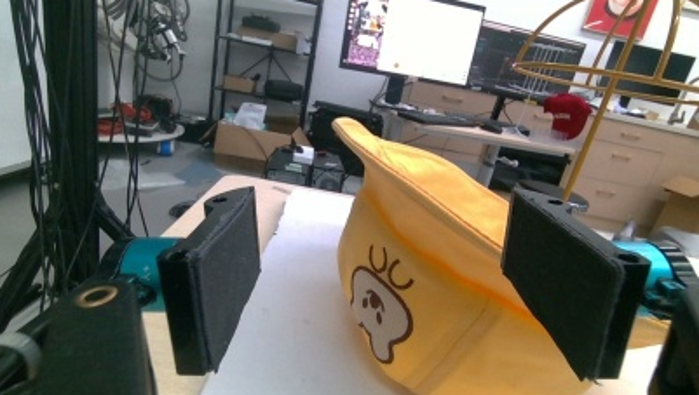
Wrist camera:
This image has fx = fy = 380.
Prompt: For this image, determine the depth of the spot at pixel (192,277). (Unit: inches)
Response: About 2.6 inches

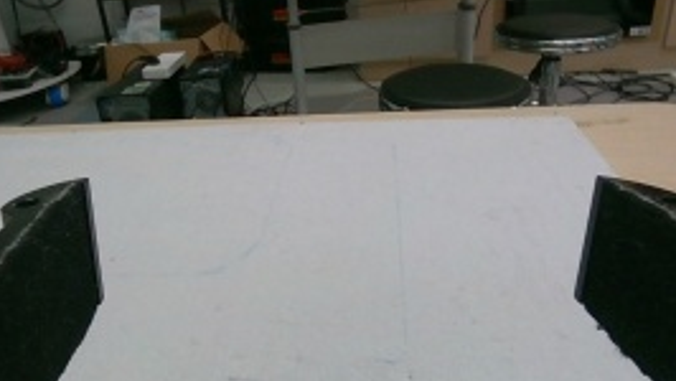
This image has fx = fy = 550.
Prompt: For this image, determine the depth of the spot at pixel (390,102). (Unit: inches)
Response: About 46.3 inches

